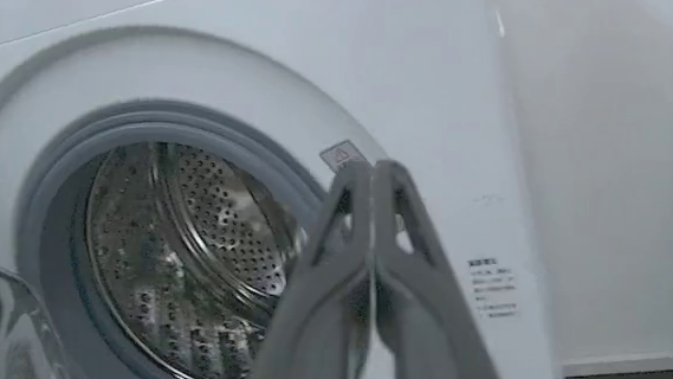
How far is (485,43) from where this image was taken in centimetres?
36.4

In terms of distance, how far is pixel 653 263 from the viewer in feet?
2.840

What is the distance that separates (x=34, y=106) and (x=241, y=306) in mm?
497

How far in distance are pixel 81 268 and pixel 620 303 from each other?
2.516ft

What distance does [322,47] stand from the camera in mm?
401

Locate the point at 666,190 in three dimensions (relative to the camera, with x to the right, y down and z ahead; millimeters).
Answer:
(484, 1, 829)

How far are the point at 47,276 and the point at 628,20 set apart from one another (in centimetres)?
77.9

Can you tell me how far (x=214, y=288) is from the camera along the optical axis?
0.912m

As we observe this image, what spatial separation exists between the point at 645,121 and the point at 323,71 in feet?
1.994

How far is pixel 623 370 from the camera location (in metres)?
0.925

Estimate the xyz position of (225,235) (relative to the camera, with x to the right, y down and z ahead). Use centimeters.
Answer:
(-17.3, 6.9, 92.6)

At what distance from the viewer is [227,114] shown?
45.5 centimetres

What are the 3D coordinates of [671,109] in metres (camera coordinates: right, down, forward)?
(0.475, -0.113, 0.795)

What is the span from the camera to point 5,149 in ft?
1.753

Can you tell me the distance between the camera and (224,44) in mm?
434

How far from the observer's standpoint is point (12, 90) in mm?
509
